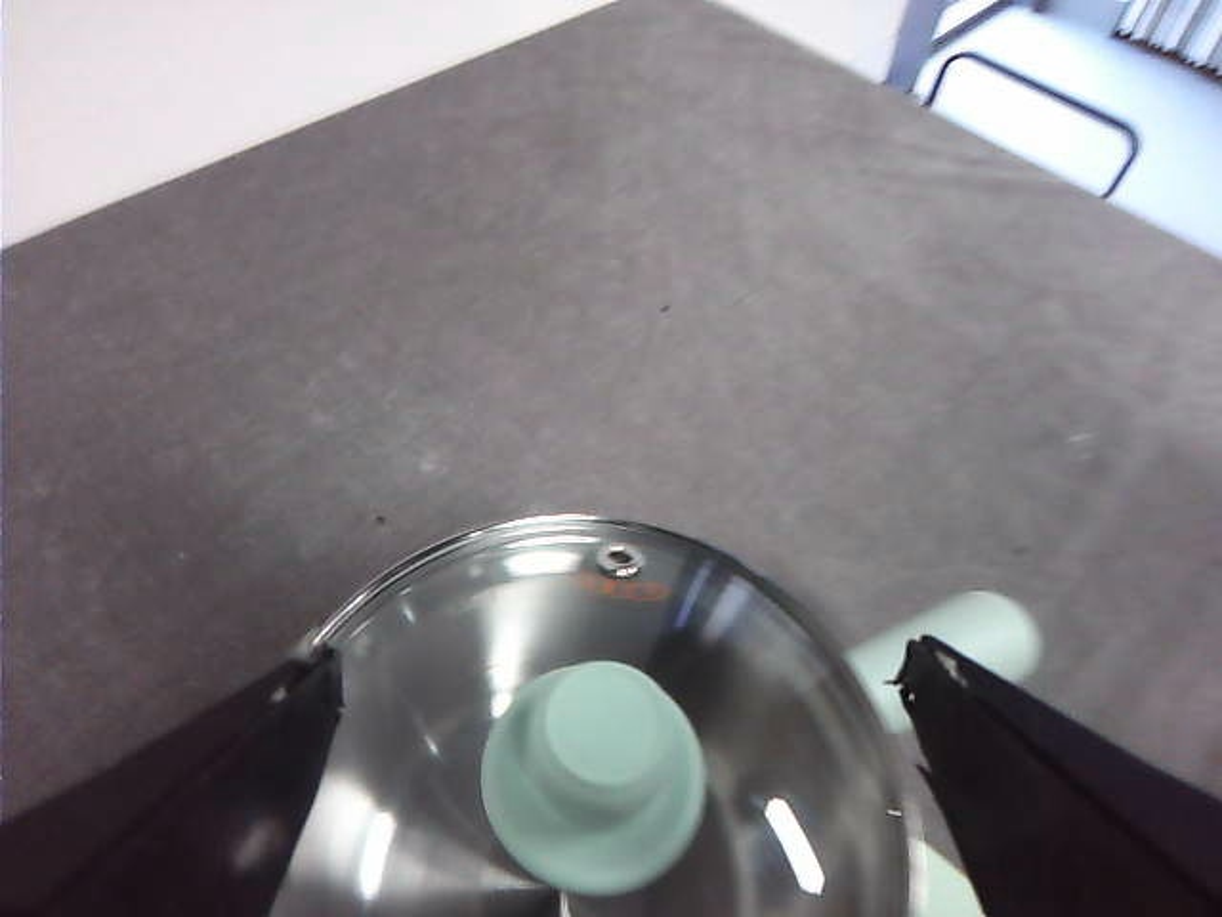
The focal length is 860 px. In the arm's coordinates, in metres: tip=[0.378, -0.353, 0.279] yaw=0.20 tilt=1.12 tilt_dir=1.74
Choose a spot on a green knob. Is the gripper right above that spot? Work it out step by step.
Green knob: at (590, 774)
Where the gripper would land: (602, 865)
Offset right in the picture ~ -0.003 m
Offset up in the picture ~ 0.011 m
Picture right, in the arm's axes = (cos(yaw), sin(yaw)) = (cos(0.20), sin(0.20)) = (0.980, 0.199)
Picture up, in the arm's axes = (-sin(yaw), cos(yaw)) = (-0.199, 0.980)
Move = offset right * picture right + offset up * picture up = -0.003 * (0.980, 0.199) + 0.011 * (-0.199, 0.980) = (-0.005, 0.010) m
Goal = tip + move = (0.378, -0.353) + (-0.005, 0.010) = (0.373, -0.343) m
Distance to move = sqrt((-0.005)**2 + 0.010**2) = 0.011 m
Lined up (within 0.02 m)? 0.011 < 0.02, so yes
